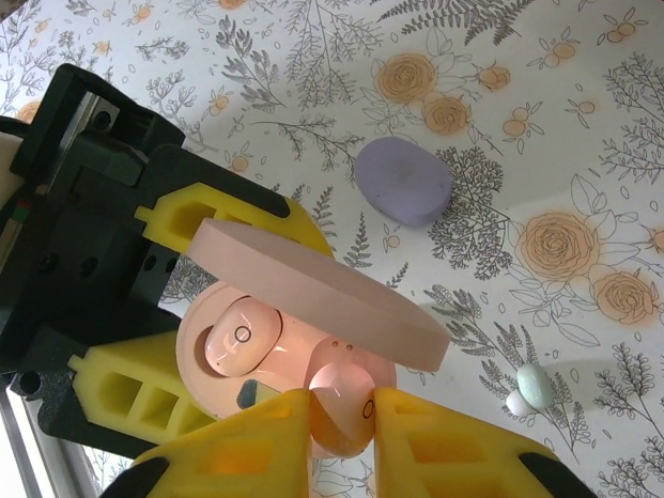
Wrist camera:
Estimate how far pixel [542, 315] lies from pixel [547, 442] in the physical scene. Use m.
0.064 m
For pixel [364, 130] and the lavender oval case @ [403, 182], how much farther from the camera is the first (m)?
0.046 m
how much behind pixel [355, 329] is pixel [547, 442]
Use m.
0.132 m
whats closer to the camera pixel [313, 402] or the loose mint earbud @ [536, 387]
pixel [313, 402]
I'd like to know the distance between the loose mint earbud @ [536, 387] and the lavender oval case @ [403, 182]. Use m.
0.126 m
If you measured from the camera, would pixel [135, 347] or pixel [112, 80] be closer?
pixel [135, 347]
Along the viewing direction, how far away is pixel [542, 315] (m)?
0.222 m
